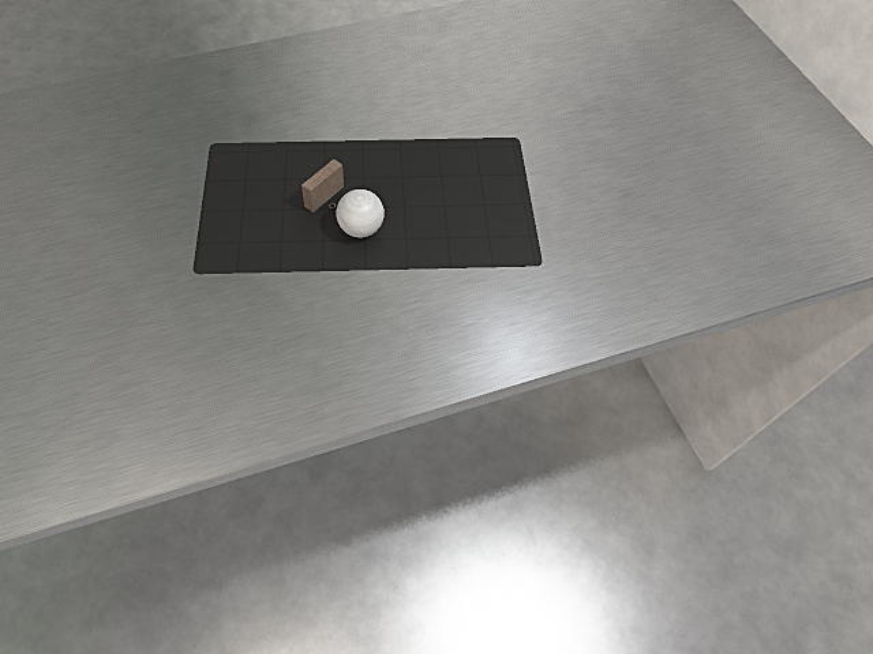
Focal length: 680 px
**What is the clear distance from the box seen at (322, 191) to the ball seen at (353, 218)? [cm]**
4 cm

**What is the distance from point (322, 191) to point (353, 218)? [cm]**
9 cm

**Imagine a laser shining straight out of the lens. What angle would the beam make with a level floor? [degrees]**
59 degrees

